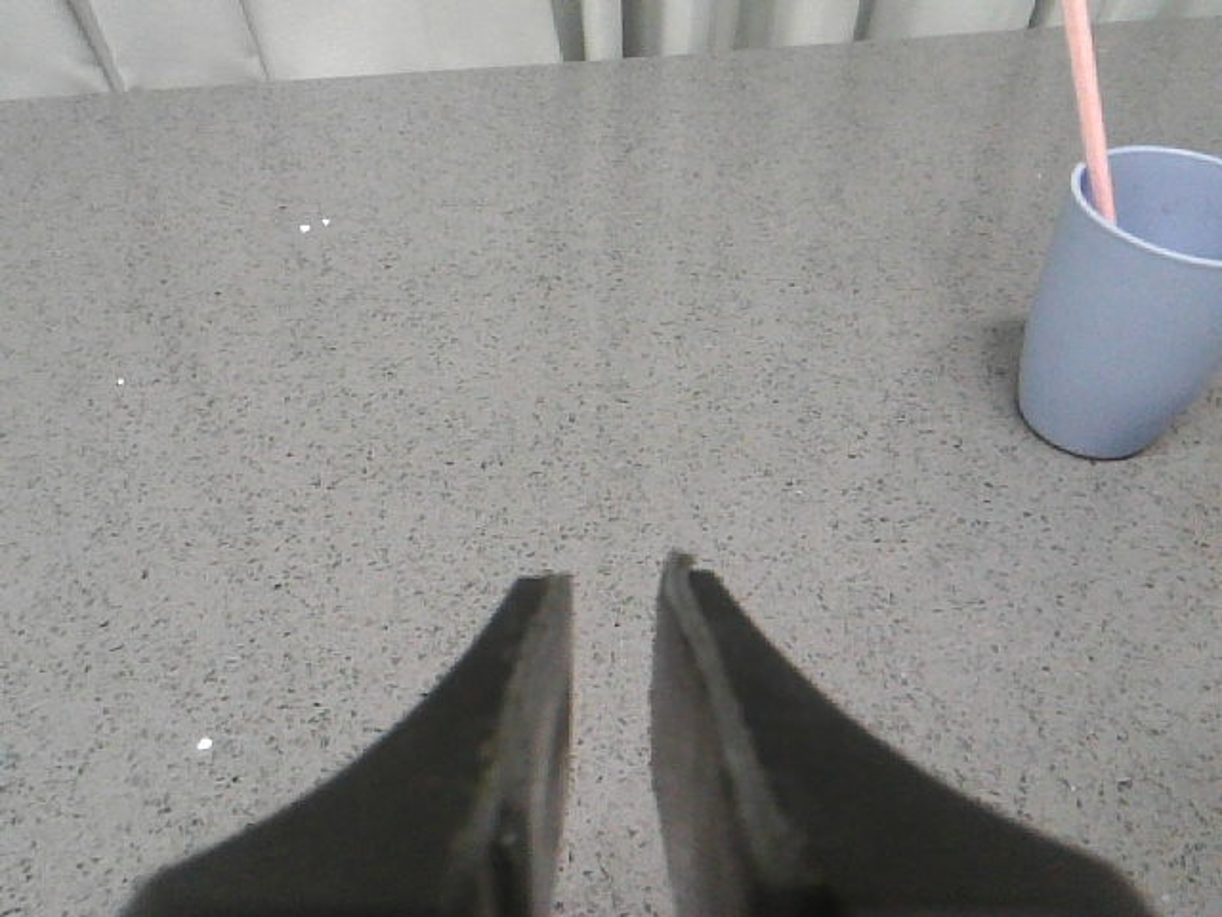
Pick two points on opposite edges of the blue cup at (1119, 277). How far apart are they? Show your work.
Real size: about 12.1 cm
Edge pixels: (1119, 148), (1119, 457)
Size in pixels = 457 - 148 = 309 px
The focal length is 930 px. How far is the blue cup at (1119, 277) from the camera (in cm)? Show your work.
Depth = focal length * real size / size in pixels = 930 * 12.1 / 309 = 36.4 cm
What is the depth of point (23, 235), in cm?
49.0
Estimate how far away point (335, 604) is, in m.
0.329
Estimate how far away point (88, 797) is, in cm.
28.0
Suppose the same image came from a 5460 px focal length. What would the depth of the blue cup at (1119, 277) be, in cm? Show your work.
Depth = focal length * real size / size in pixels = 5460 * 12.1 / 309 = 213.8 cm
